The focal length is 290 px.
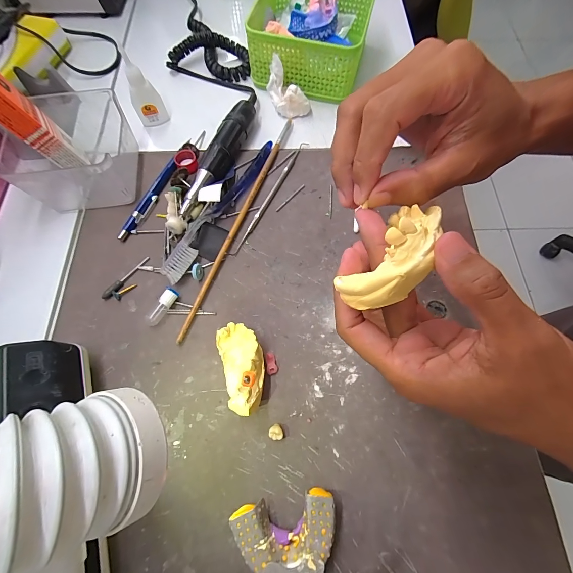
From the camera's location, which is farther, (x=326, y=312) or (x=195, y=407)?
(x=326, y=312)

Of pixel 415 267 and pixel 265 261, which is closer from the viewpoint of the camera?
pixel 415 267

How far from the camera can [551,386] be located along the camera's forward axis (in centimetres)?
12.0

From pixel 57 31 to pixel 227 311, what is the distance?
0.451m

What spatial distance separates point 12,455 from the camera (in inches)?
4.14

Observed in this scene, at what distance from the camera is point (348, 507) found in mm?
215

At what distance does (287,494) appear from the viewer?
0.711 ft

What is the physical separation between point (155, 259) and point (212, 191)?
86 millimetres

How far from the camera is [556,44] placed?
5.288ft

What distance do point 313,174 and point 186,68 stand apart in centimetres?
23.6

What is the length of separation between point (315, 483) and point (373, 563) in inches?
2.43

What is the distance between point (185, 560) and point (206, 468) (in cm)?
5.6

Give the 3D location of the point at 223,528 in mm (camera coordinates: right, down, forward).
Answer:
(-45, 173, 210)

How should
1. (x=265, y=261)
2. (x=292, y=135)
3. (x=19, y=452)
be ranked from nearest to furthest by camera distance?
1. (x=19, y=452)
2. (x=265, y=261)
3. (x=292, y=135)

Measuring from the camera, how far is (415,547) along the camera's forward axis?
0.204m

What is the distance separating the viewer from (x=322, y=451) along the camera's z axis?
22.7cm

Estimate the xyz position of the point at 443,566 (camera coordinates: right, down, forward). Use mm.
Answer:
(108, 193, 203)

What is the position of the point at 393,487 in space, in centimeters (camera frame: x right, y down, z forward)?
(7.9, 15.0, 21.8)

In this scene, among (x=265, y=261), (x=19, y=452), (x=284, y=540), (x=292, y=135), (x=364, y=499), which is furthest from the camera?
(x=292, y=135)

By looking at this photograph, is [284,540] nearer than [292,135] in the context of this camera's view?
Yes

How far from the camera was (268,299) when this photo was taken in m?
0.271

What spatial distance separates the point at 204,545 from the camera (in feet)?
0.678

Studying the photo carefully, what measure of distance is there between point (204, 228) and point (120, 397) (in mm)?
184
